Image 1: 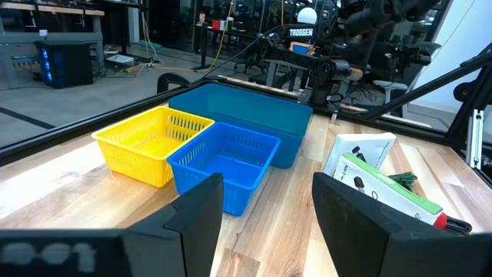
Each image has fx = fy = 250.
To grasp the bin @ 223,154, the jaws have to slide left.
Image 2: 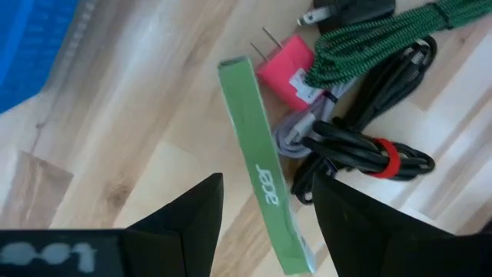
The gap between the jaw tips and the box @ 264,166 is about 0.9cm.
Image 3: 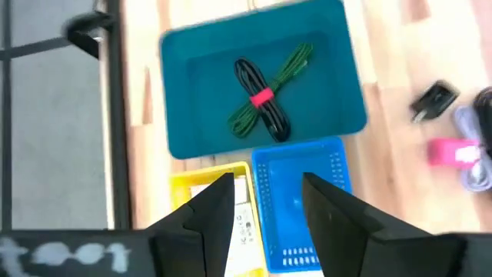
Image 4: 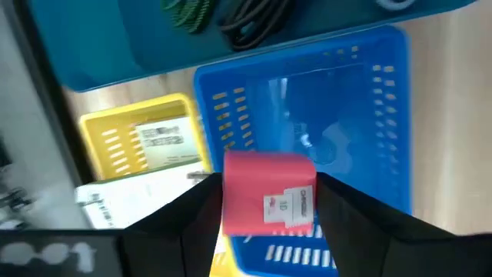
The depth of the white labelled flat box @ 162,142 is 22.9cm.
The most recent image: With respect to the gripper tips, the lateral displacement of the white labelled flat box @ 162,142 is 8.9cm left.
